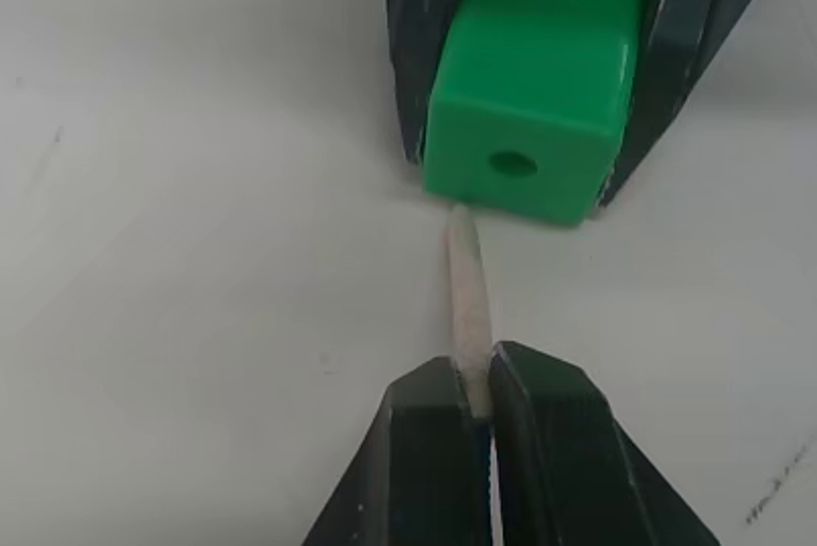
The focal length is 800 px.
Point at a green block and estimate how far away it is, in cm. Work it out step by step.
Position in the image: (530, 106)
Edge pixels: (439, 69), (627, 111)
Size in pixels = √((627 − 439)² + (111 − 69)²) = 193 px
True size ≈ 2.8 cm
Distance = focal length × true size / size in pixels = 800 × 2.8 / 193 = 11.6 cm
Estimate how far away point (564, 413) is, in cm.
7.5
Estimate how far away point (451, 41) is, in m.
0.120
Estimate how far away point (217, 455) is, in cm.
12.0
